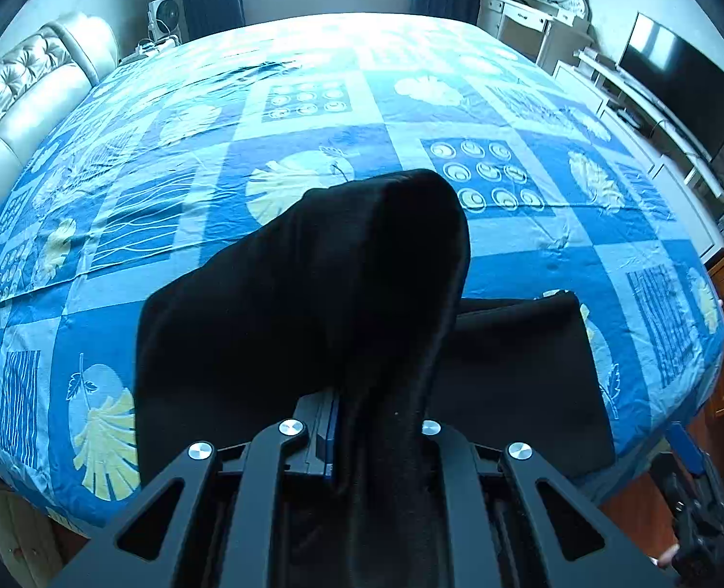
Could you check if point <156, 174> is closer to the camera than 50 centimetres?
Yes.

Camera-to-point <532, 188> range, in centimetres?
I'd say 32.9 centimetres.

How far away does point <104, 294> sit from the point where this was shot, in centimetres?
24.2 centimetres or so.

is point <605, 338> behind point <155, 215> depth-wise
No.

